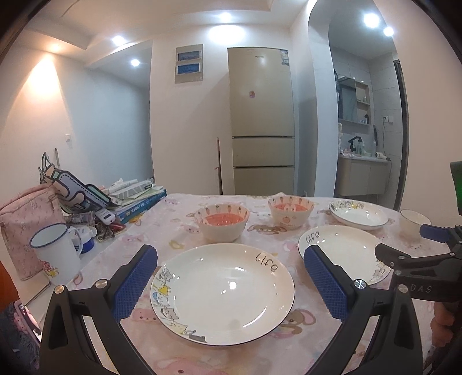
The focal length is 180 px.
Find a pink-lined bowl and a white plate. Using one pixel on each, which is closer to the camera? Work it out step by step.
Pink-lined bowl: at (231, 218), depth ≈ 43.6 cm
White plate: at (220, 294), depth ≈ 23.4 cm
Compare the depths: 23.4 < 43.6
Closer: white plate
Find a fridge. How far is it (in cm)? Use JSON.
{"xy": [260, 84], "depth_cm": 121.2}
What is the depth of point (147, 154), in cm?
383.2
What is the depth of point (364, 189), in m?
1.56
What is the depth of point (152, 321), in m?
0.18
